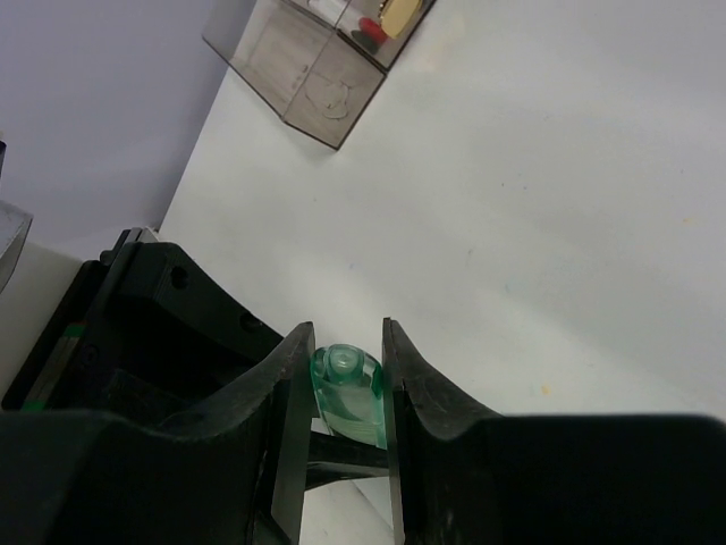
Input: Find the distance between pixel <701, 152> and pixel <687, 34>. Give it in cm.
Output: 6.8 cm
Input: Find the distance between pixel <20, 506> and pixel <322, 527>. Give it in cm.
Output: 35.7 cm
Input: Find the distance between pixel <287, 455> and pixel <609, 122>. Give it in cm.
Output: 25.9 cm
